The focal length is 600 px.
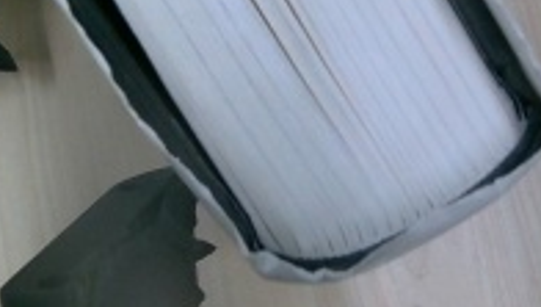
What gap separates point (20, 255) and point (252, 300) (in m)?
0.104

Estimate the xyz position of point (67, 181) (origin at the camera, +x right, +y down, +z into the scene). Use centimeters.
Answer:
(-9.0, 1.3, 28.9)

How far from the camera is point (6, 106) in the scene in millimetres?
298

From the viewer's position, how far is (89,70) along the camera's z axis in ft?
0.977

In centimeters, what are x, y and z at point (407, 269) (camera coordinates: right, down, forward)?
(6.3, 5.3, 26.7)

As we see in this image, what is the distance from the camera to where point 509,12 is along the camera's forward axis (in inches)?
11.12

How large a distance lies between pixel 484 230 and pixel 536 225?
0.083 ft

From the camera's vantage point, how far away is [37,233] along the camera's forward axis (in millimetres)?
286

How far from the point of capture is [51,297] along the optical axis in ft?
0.217

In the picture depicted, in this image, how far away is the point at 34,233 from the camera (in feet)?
0.940

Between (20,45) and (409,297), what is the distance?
215mm

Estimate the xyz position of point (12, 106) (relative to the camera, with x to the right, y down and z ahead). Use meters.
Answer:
(-0.116, -0.021, 0.297)

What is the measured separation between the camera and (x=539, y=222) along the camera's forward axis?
0.264 m

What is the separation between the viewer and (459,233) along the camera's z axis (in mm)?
267

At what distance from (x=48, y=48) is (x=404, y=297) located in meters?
0.202

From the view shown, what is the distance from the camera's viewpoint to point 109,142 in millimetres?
291
